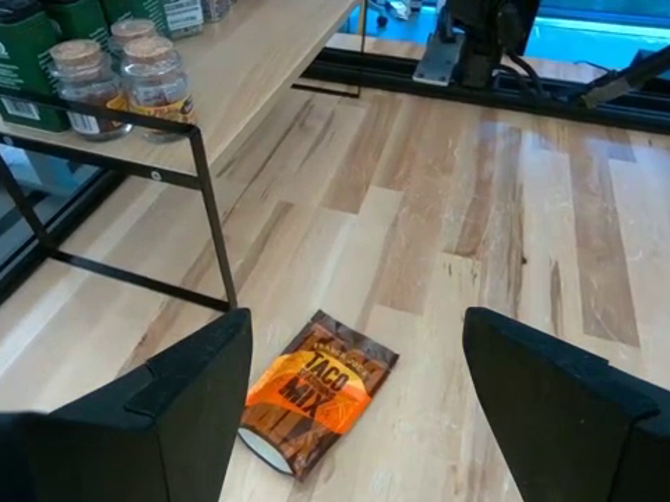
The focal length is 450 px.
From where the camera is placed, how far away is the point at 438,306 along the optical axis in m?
0.408

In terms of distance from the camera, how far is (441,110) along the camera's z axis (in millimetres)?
651

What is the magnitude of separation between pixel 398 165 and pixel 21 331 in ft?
1.411

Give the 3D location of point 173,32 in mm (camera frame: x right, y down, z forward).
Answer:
(-154, -209, 422)

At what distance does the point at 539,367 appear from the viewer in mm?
77

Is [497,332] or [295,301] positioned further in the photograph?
[295,301]

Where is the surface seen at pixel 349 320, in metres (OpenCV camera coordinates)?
(0.012, 0.060, 0.394)

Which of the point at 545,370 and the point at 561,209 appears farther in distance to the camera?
the point at 561,209

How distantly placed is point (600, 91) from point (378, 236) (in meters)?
0.396

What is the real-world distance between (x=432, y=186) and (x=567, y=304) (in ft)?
0.634

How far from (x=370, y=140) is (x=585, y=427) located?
555mm

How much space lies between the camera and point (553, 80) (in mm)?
689

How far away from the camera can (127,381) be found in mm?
67

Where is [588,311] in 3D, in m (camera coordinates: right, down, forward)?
(0.223, 0.054, 0.410)

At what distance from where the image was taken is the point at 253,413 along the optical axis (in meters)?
0.309

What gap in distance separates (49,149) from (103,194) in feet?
0.623

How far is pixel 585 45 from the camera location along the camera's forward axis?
7.980 ft

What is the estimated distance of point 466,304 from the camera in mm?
411

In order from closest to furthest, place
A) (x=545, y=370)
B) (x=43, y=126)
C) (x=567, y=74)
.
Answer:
1. (x=545, y=370)
2. (x=43, y=126)
3. (x=567, y=74)

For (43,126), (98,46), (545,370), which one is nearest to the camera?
(545,370)

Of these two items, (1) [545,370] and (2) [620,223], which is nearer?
(1) [545,370]

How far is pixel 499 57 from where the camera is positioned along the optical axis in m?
0.620

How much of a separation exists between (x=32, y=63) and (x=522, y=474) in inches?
13.53
